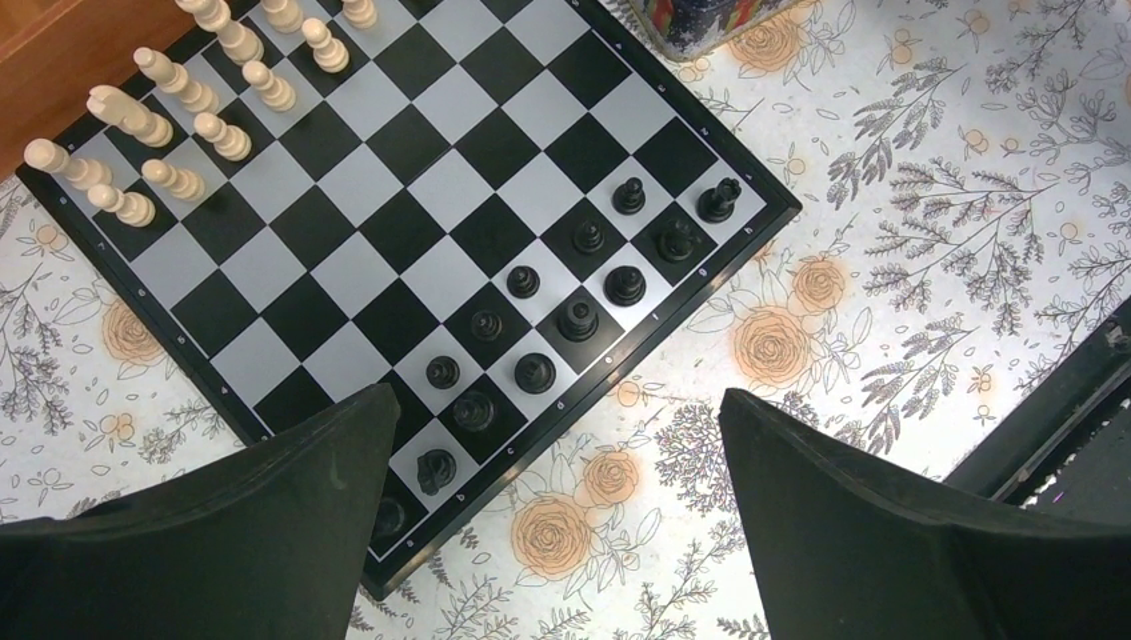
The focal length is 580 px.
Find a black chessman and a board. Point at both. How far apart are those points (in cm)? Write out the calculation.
Black chessman: at (716, 200), depth ≈ 26.5 cm
Board: at (312, 280), depth ≈ 28.0 cm
Gap across the image ≈ 19.7 cm
Depth gap = 28.0 − 26.5 = 1.5 cm
Distance = √(gap across the image² + depth gap²) = √(19.7² + 1.5²) = 19.8 cm
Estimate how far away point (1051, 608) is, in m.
0.052
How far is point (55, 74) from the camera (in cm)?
27.9
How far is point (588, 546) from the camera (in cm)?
28.3
